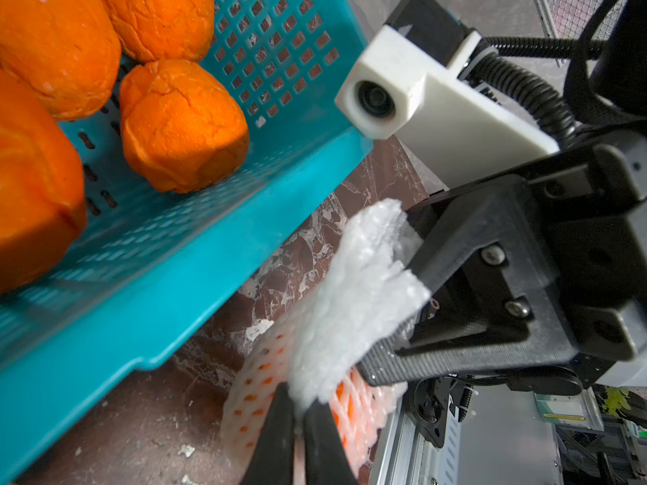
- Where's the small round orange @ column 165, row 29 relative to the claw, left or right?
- Left
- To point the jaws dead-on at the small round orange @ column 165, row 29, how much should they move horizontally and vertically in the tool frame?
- 7.1 centimeters left; 11.7 centimeters up
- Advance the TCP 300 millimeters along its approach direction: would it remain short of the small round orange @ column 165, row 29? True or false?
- False
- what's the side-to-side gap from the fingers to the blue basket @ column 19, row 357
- 4.4 centimeters left
